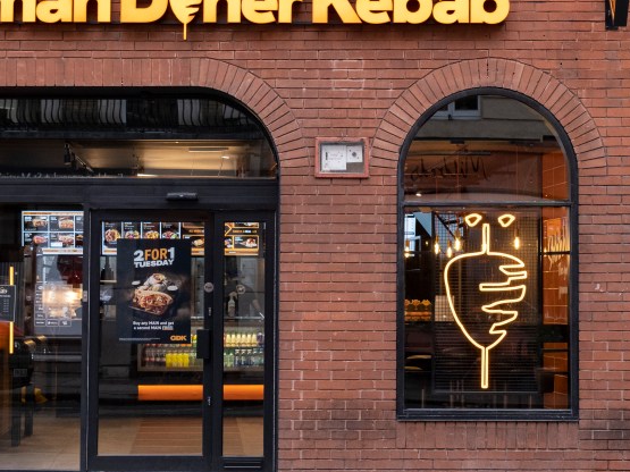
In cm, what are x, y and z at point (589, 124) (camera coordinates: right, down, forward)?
(225, -91, 935)

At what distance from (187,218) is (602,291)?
11.6 ft

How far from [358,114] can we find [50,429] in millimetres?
3767

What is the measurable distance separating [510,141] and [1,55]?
4.26 meters

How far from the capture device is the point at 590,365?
9318 millimetres

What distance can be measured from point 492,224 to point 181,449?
3.26 m

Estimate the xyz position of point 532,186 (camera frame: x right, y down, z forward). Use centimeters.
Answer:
(182, -41, 957)

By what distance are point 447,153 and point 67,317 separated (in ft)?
11.6

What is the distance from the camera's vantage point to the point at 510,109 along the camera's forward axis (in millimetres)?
9550

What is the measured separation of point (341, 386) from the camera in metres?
9.43

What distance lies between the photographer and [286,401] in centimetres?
945

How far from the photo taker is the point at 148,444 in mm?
9996

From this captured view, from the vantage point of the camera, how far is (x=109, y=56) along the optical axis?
9584 mm

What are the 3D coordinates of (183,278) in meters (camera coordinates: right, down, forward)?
(-1.13, 0.36, 10.04)

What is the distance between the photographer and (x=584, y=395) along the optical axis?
30.6ft

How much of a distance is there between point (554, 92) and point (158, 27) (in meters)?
3.30

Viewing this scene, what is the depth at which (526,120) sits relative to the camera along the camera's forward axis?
9.54 meters

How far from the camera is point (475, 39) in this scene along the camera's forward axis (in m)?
9.42
